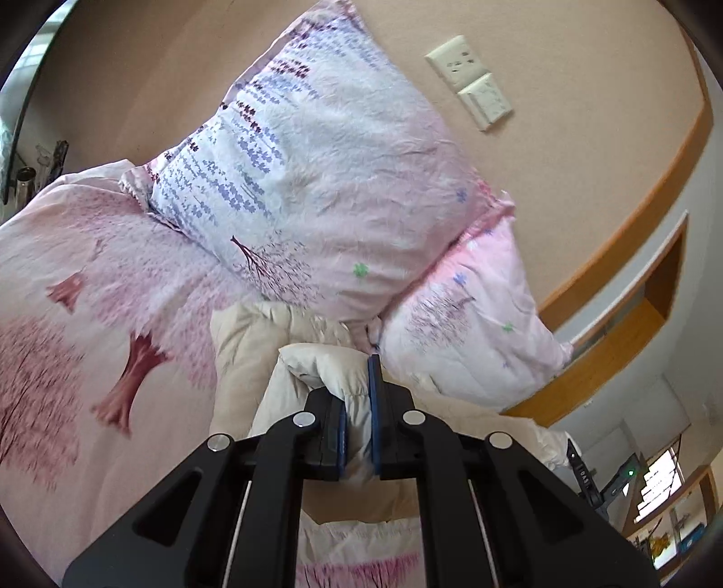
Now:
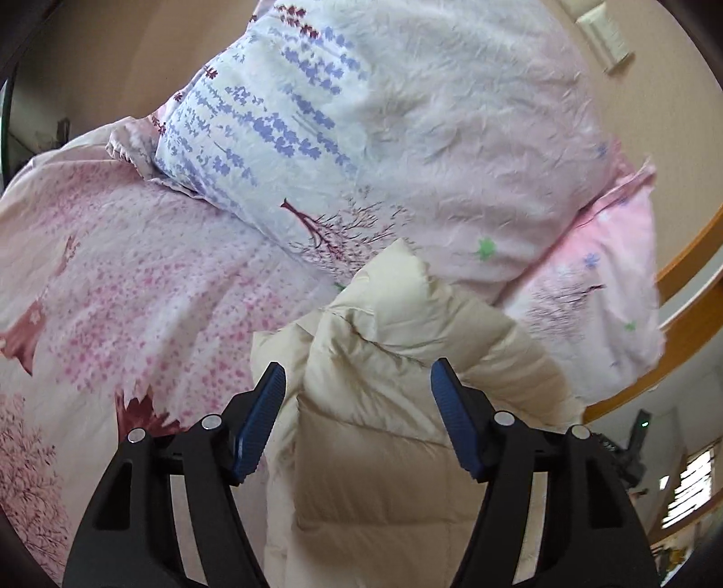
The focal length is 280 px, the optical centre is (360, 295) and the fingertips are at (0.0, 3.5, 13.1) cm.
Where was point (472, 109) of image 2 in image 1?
[349, 180]
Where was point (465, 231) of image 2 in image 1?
[344, 258]
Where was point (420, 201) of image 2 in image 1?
[312, 239]
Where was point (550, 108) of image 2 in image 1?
[409, 171]
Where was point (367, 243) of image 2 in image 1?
[279, 265]
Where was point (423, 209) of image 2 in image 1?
[314, 244]
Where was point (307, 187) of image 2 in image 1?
[246, 229]
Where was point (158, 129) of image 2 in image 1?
[151, 176]
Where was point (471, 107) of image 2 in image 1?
[348, 178]
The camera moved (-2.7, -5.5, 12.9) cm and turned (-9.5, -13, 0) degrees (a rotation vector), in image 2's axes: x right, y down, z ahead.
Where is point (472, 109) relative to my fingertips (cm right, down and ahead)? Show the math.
In image 1: (349, 180)
Lens distortion: too large to triangulate
Depth ≈ 16.3 cm
Right of the camera ≈ 8.4 cm
Down from the camera ≈ -13.9 cm
Offset = (right, down, depth) - fingertips = (8.4, -13.9, 16.3) - (0.0, 3.5, 13.1) = (8.4, -17.4, 3.2) cm
Is that point where the fingertips would close? no
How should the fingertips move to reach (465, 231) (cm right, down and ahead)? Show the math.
In image 1: (344, 258)
Lens distortion: too large to triangulate
Depth ≈ 21.9 cm
Right of the camera ≈ 8.8 cm
Down from the camera ≈ -5.3 cm
Offset = (right, down, depth) - fingertips = (8.8, -5.3, 21.9) - (0.0, 3.5, 13.1) = (8.8, -8.8, 8.8) cm
Is that point where the fingertips would close? no
